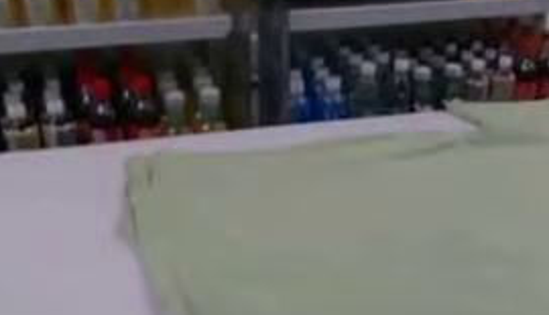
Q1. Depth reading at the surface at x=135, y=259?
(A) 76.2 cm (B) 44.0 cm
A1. (B) 44.0 cm

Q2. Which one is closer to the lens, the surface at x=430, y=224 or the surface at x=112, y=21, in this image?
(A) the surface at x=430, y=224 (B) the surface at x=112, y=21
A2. (A) the surface at x=430, y=224

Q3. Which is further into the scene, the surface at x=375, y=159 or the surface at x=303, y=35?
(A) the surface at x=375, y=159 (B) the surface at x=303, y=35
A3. (B) the surface at x=303, y=35

